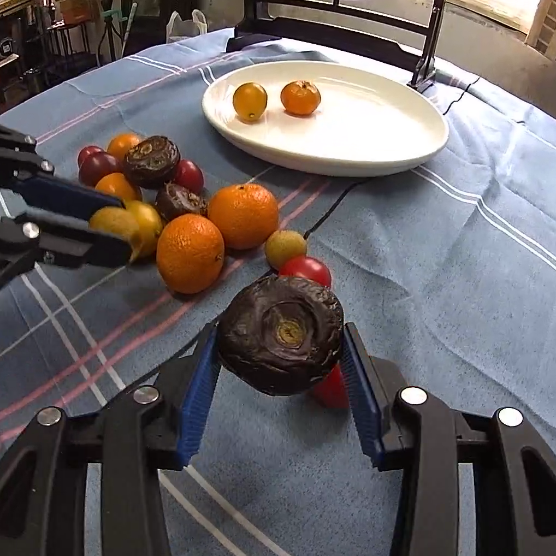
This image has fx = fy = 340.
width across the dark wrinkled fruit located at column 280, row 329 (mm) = 42
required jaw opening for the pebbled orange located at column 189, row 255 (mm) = 38
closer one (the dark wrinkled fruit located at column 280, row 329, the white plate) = dark wrinkled fruit
